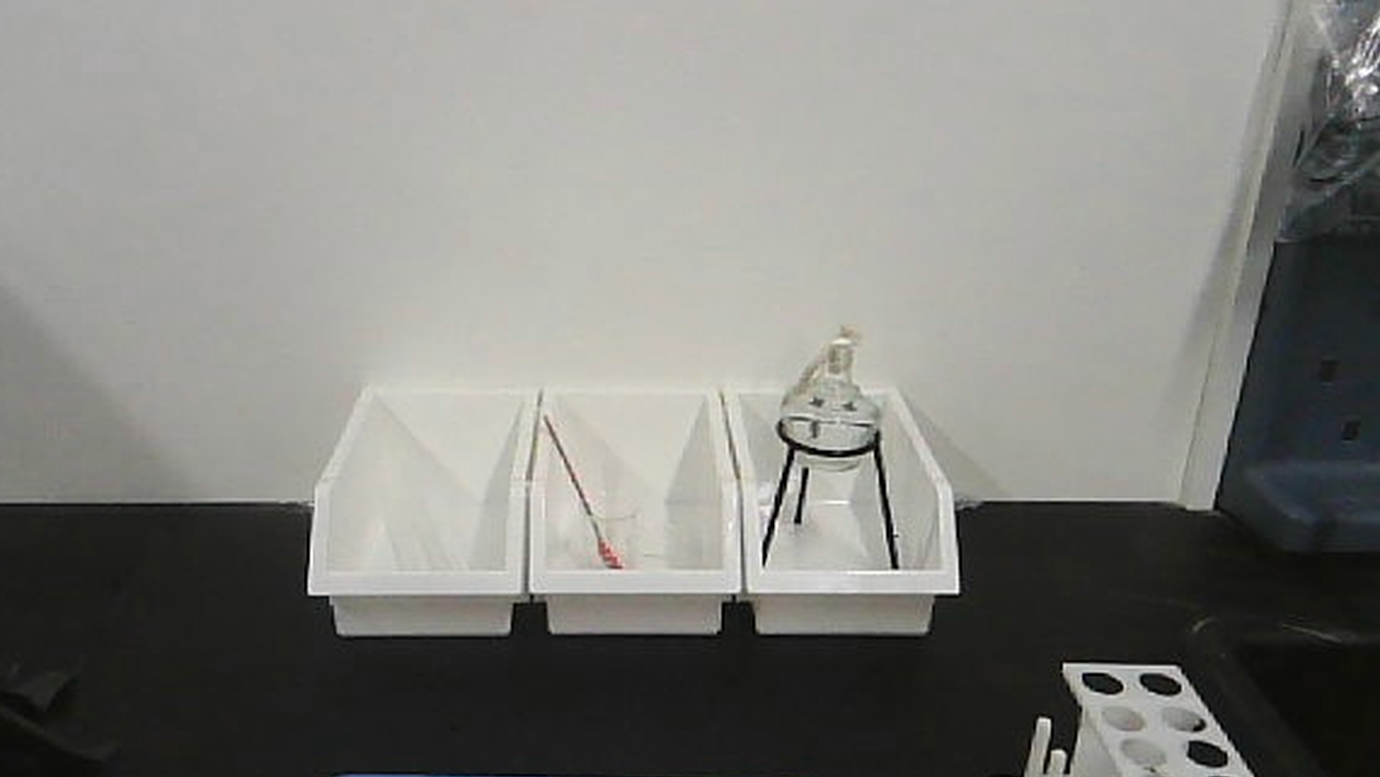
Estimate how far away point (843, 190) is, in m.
0.971
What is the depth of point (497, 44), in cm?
92.6
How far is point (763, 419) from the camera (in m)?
1.039
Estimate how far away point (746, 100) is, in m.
0.944
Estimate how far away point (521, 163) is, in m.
0.963
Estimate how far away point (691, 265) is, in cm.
99.7
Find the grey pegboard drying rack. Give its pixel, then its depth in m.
(1330, 301), 0.982 m
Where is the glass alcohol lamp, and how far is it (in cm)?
(826, 415), 93.7 cm
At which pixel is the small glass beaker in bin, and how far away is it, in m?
(616, 531), 1.015 m
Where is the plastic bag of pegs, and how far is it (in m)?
(1342, 168), 0.875 m
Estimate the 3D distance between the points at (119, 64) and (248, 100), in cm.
10.1
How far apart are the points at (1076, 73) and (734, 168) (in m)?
0.278
